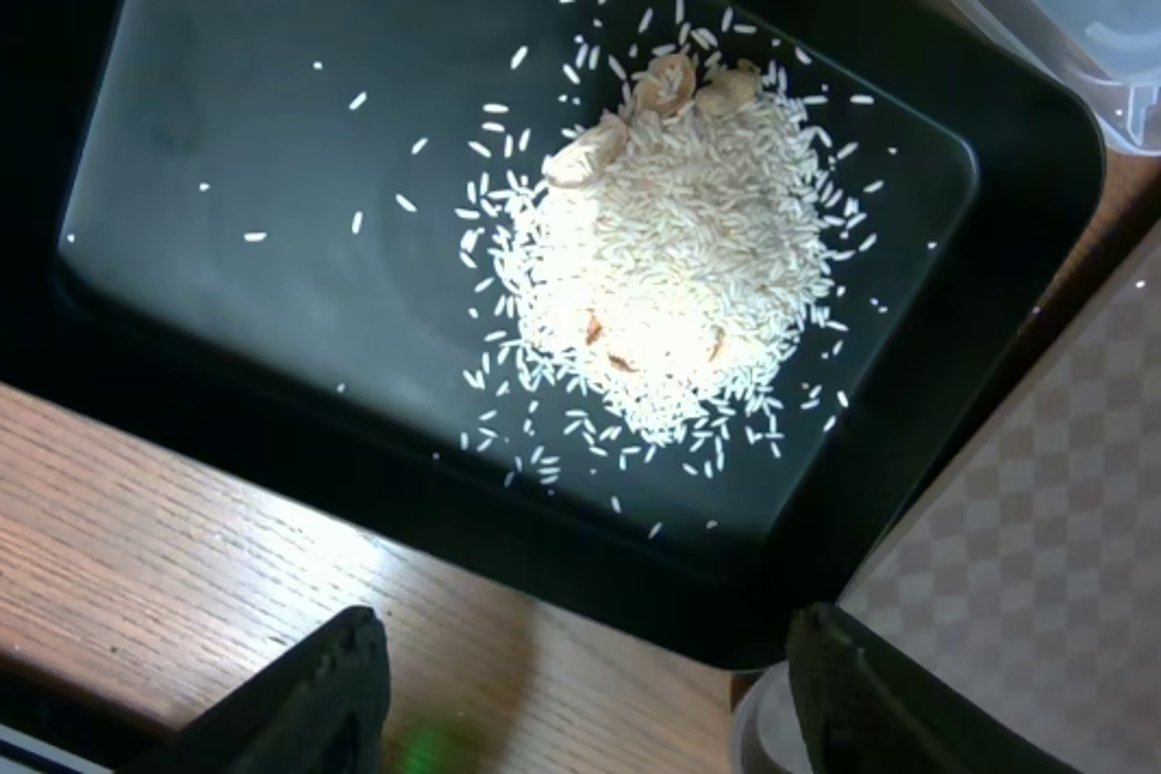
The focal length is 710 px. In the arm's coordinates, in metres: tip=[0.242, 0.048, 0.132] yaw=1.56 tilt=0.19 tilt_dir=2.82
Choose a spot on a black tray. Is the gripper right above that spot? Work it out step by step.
Black tray: pixel (92, 290)
Going straight down, the gripper lands at: (555, 378)
Gap right in the picture ≈ -0.143 m
Gap up in the picture ≈ 0.027 m
Picture right, in the arm's axes = (cos(yaw), sin(yaw)) = (cos(1.56), sin(1.56)) = (0.011, 1.000)
Picture up, in the arm's axes = (-sin(yaw), cos(yaw)) = (-1.000, 0.011)
Move = gap right × picture right + gap up × picture up = -0.143 × (0.011, 1.000) + 0.027 × (-1.000, 0.011) = (-0.029, -0.143) m
New position = tip + move = (0.242, 0.048) + (-0.029, -0.143) = (0.213, -0.095) m
Distance to move = √((-0.029)² + (-0.143)²) = 0.146 m
Lined up (within 0.02 m)? 0.146 ≥ 0.02, so no
